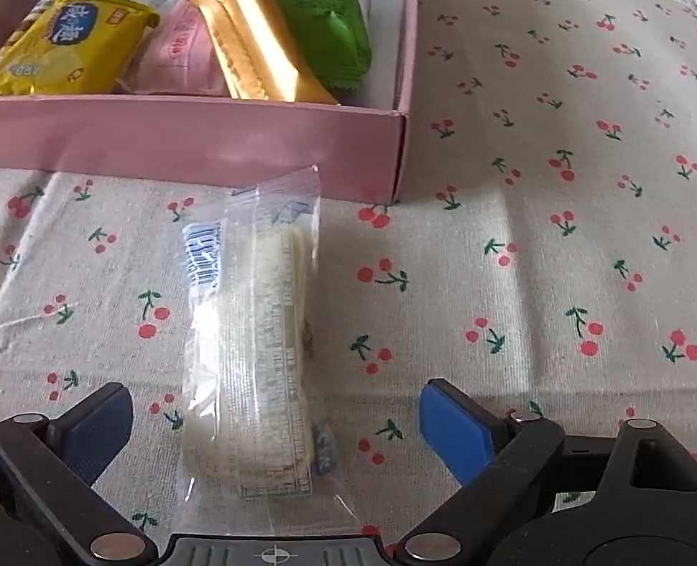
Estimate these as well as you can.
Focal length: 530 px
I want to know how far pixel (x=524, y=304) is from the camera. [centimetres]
17.5 cm
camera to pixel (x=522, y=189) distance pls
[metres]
0.202 m
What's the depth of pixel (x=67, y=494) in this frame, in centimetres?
6.3 cm
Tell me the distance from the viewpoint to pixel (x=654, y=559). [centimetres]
5.2 cm
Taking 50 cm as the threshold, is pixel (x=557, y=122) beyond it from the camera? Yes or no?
no
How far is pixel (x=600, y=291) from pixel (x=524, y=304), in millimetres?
32 mm
